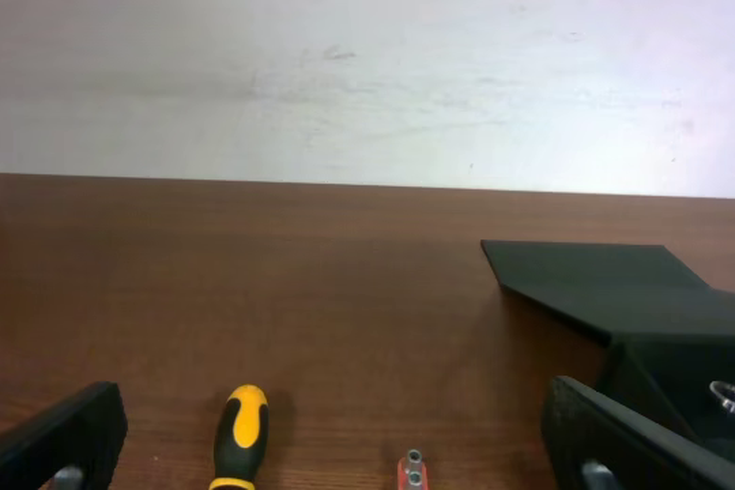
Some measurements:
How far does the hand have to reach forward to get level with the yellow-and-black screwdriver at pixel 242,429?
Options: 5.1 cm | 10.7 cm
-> 10.7 cm
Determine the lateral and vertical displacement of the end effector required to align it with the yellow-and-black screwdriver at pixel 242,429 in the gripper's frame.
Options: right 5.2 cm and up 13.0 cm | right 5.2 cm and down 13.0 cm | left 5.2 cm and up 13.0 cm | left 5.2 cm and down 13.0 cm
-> left 5.2 cm and down 13.0 cm
